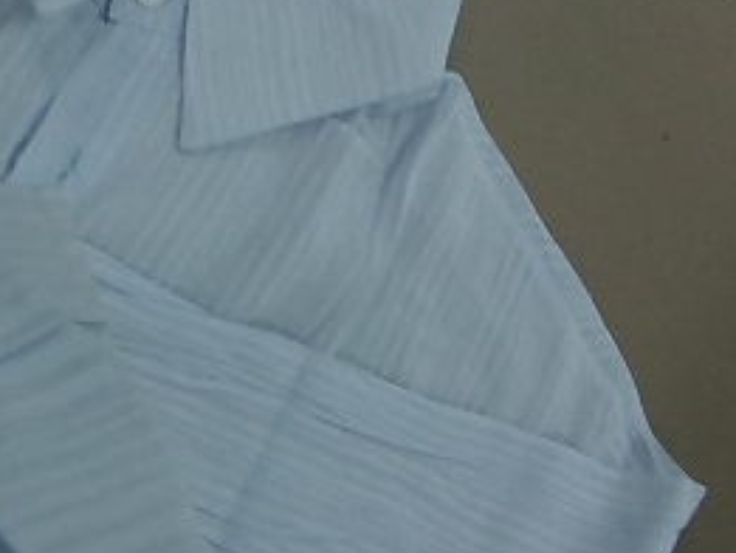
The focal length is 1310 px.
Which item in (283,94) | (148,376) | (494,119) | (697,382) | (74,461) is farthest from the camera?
(697,382)

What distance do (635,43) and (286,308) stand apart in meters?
0.191

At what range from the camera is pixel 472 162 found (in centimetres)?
47.5

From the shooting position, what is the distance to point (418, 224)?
45.9 cm

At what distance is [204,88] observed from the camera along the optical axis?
16.10 inches

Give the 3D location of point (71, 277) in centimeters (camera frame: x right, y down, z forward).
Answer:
(-5.2, 0.1, 22.8)

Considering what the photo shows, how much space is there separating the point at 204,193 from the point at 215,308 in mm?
37

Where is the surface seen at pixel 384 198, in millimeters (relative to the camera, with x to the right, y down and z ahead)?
(6, -26, 450)

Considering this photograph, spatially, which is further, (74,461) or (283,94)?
(283,94)

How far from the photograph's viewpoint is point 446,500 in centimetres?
46.4

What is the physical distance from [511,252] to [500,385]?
47 millimetres

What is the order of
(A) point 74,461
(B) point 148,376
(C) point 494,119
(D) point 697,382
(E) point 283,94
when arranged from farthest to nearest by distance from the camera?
(D) point 697,382
(C) point 494,119
(E) point 283,94
(B) point 148,376
(A) point 74,461

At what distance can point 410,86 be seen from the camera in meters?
0.452

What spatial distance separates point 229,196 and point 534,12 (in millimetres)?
149

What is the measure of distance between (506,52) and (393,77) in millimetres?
58

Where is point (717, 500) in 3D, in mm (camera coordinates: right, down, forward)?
(132, 85, 542)

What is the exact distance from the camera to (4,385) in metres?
0.210

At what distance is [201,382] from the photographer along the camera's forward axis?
408 millimetres

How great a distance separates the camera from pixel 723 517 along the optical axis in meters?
0.544

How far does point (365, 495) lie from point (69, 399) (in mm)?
243

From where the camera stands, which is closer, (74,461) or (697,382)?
(74,461)

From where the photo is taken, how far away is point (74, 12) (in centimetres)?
38.5

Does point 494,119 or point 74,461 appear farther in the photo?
point 494,119
